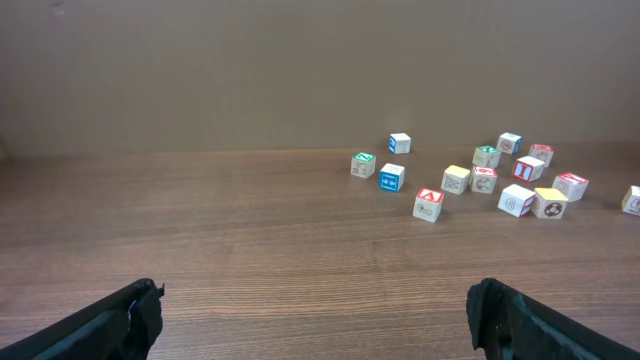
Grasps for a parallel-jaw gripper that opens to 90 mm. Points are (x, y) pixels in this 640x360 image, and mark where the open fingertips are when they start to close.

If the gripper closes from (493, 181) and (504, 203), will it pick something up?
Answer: No

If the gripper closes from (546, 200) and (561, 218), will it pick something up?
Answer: Yes

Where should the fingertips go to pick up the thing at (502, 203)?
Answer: [[496, 206], [566, 212]]

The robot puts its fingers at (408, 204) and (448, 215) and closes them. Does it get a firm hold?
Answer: Yes

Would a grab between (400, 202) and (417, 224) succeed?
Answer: No

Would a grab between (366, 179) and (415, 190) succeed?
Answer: Yes

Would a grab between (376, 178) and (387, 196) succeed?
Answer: No

